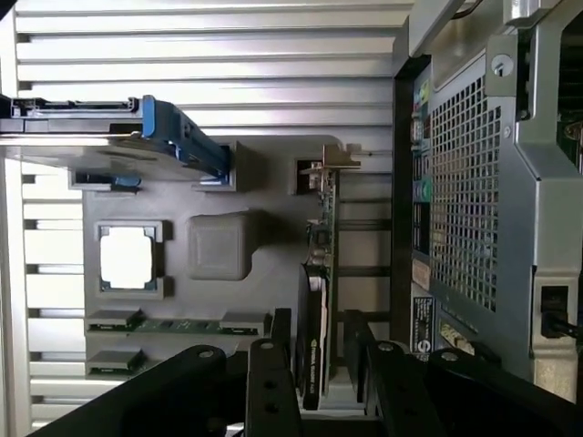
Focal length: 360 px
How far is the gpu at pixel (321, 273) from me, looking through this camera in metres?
0.229
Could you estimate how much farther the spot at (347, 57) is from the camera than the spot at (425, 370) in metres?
0.198
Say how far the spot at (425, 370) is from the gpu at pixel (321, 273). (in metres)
0.129
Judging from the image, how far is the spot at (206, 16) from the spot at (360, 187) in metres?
0.194
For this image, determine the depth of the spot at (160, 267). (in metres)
0.302
